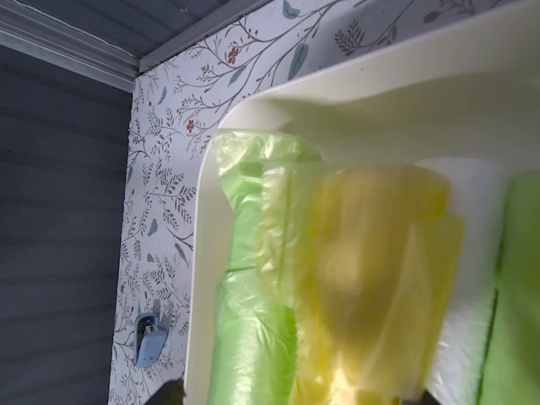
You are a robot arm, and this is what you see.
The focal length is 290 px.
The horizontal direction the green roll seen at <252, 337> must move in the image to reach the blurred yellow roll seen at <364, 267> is right.
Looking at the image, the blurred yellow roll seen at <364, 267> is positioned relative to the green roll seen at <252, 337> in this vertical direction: up.
